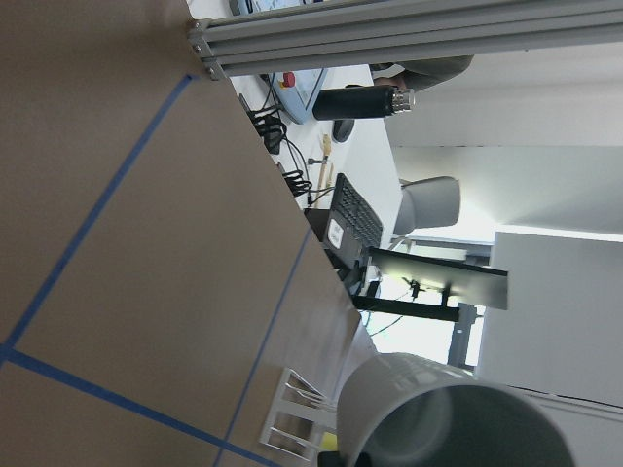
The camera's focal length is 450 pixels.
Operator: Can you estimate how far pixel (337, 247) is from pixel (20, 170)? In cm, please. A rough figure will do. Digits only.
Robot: 78
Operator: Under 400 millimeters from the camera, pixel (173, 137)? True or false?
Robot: false
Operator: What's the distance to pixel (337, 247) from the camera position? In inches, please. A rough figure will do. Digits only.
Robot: 43
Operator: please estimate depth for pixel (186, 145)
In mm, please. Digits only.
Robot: 538
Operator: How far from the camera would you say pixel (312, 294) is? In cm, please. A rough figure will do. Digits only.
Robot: 90
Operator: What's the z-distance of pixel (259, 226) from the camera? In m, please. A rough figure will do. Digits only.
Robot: 0.70
